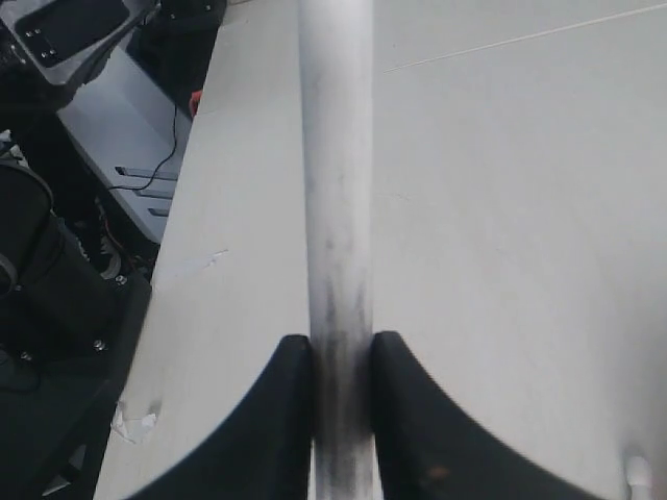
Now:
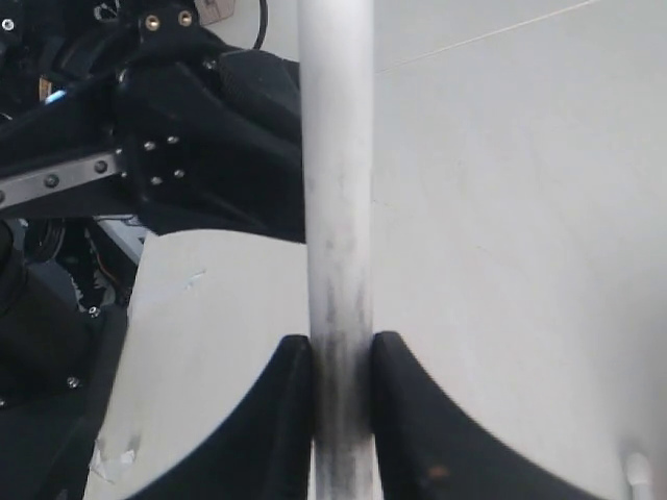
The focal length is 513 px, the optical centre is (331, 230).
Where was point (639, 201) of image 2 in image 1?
[657, 218]
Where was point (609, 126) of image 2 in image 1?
[633, 142]
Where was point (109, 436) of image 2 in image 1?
[131, 400]
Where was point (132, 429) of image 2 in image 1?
[153, 395]
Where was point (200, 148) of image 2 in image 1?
moved
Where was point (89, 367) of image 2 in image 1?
[114, 332]
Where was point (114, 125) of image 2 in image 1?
moved
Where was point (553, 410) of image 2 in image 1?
[561, 411]
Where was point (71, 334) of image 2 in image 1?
[100, 300]
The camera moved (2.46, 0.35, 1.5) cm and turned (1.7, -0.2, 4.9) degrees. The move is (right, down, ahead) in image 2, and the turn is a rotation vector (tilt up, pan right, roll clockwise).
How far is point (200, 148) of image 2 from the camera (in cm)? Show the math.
Match in image 1: it moved, so can't triangulate
Depth ≈ 17.1 cm
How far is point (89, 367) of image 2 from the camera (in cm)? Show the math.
Match in image 1: (114, 332)
Lens distortion: small
With the camera's turn undone = (114, 332) rotated by (-1.7, 0.2, -4.9) degrees = (125, 366)
Parallax in x = 125 - 89 = 36 px
Pixels from centre = 125 - 331 = -206 px
Depth = (focal length * move right - pixels from centre * move ahead) / parallax = (513 * 2.46 - (-206) * 1.5) / 36 = (1261.98 - (-309)) / 36 = 1570.98 / 36 = 43.6 cm
